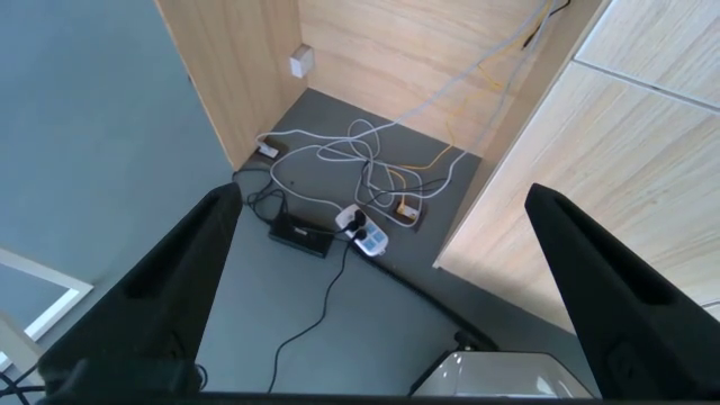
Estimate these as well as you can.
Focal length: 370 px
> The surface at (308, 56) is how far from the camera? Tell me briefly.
1208mm from the camera.
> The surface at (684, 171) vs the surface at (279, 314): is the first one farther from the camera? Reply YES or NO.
NO
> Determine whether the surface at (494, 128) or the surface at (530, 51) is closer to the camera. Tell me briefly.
It's the surface at (530, 51).
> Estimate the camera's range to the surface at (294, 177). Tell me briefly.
Looks like 1183mm.
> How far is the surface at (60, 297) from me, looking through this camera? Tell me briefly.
962mm.
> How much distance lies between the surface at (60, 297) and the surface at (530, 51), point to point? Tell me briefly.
Approximately 1334mm.
